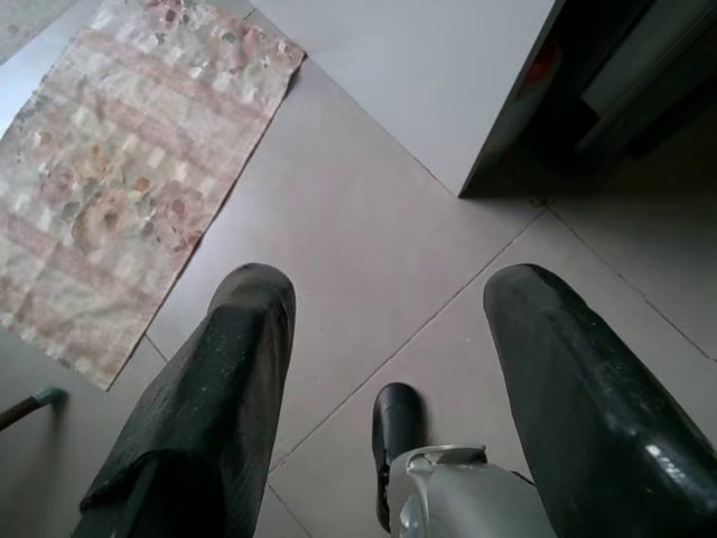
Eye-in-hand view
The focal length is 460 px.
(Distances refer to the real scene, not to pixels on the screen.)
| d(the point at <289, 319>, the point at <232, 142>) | 26.9 inches |
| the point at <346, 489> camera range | 25.1 inches |
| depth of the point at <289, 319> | 3.8 inches |
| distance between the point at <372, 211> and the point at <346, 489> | 15.7 inches |
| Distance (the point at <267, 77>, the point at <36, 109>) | 15.3 inches |
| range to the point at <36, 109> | 29.6 inches |
